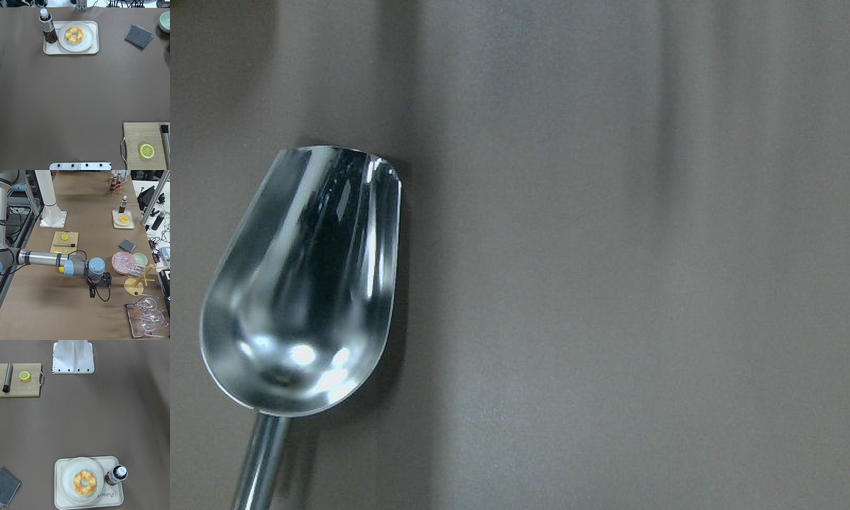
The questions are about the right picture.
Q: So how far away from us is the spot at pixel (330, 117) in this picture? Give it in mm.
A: around 289 mm
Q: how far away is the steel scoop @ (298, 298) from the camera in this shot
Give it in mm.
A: around 257 mm
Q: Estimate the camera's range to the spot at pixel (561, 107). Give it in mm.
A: around 290 mm
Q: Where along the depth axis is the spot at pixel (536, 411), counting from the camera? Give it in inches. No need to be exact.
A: around 12 in
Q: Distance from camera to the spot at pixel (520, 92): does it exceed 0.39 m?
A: no
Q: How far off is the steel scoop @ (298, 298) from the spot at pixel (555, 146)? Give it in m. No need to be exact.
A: around 0.17 m
